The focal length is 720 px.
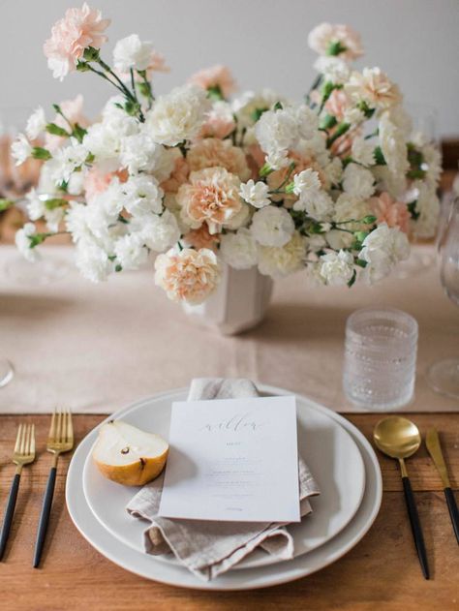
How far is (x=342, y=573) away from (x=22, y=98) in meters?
1.86

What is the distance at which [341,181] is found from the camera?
1050mm

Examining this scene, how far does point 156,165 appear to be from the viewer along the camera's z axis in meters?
0.97

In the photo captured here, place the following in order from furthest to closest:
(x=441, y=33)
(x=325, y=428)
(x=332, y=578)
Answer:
(x=441, y=33), (x=325, y=428), (x=332, y=578)

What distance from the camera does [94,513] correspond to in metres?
0.79

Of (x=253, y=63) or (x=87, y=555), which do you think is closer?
(x=87, y=555)

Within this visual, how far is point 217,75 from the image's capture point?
122 centimetres

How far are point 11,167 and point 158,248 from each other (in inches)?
24.0

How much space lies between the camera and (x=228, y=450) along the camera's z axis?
0.85 meters

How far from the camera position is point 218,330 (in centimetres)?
122

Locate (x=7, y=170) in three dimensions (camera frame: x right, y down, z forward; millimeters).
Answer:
(-444, -269, 1444)

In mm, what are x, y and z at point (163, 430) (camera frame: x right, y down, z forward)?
(-86, 161, 932)

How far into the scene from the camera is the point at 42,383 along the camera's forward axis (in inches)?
43.1

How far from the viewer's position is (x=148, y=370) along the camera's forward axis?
1129 millimetres

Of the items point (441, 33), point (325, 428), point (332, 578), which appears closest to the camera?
point (332, 578)

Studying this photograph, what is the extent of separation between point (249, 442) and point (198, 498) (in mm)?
104

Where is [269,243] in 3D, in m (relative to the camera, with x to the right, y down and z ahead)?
(0.05, -0.08, 0.99)

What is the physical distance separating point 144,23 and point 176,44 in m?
0.33

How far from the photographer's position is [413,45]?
226 cm

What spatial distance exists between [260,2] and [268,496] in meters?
1.77

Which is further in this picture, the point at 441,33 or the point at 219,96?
the point at 441,33

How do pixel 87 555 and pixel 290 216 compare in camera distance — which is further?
pixel 290 216

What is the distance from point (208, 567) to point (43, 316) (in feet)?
2.23
